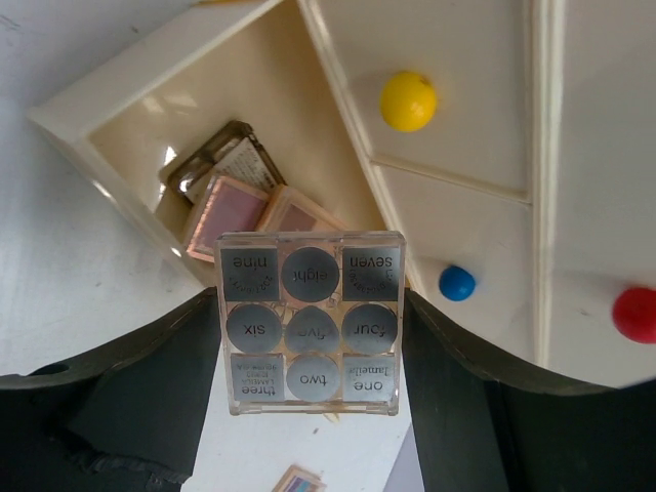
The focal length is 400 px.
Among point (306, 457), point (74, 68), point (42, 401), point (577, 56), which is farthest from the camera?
point (306, 457)

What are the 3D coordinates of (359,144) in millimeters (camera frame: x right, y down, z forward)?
(14, -48, 177)

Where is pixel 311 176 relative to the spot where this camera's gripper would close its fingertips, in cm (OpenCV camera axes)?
(-0.5, -6.7, 12.0)

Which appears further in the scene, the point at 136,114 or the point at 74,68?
the point at 136,114

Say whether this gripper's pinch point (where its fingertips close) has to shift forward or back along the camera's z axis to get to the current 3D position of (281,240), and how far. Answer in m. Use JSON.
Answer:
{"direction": "back", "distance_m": 0.019}

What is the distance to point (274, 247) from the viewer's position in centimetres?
13.0

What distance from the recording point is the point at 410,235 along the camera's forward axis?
0.709ft

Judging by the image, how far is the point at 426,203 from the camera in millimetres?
183

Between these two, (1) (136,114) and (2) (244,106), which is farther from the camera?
(2) (244,106)

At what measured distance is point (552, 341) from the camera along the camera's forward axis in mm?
197

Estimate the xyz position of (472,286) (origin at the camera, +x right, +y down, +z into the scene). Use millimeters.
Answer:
(75, 18, 210)

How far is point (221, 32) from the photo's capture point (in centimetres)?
13.1

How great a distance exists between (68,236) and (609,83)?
21.0 centimetres

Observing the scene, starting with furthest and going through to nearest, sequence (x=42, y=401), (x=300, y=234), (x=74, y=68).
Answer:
(x=74, y=68) > (x=300, y=234) > (x=42, y=401)

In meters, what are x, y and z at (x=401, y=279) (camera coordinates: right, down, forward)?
(0.024, 0.009, 0.132)

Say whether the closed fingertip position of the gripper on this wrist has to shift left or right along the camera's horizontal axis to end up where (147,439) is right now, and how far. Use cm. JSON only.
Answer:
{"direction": "left", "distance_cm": 3.2}

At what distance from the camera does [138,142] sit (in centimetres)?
19.1

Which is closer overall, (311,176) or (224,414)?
(311,176)

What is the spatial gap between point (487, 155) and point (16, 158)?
18.2 cm

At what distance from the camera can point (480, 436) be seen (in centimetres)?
6.9

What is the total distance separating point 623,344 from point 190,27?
0.215m

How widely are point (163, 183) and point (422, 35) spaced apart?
0.481ft

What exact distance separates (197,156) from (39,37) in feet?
0.254

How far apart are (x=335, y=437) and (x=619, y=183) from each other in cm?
39.1

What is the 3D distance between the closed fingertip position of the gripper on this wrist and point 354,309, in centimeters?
2.2

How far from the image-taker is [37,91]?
0.158 metres

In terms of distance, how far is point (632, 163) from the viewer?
0.105 meters
